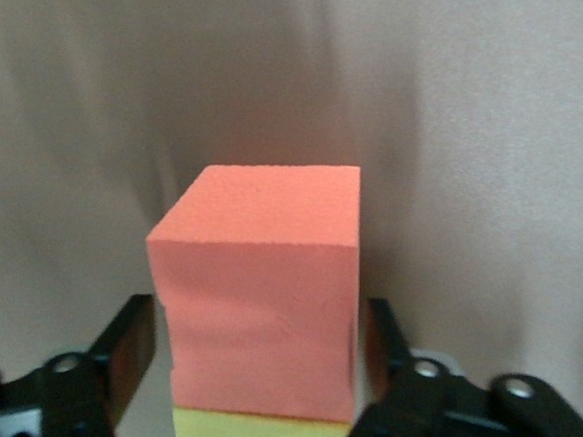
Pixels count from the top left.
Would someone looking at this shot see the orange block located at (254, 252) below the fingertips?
no

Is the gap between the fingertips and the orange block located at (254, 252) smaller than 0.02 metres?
no

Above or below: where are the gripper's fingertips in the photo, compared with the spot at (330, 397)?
above

